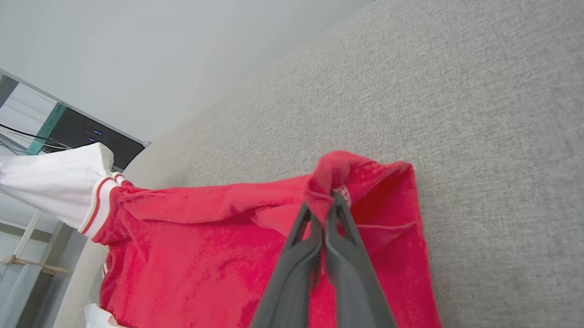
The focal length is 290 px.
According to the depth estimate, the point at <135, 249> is 0.33 meters from the camera.
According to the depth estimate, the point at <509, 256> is 0.11 meters from the camera.
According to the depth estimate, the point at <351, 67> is 0.25 meters from the camera.
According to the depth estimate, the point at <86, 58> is 0.81 meters from the camera.
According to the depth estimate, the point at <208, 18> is 0.66 meters from the camera.
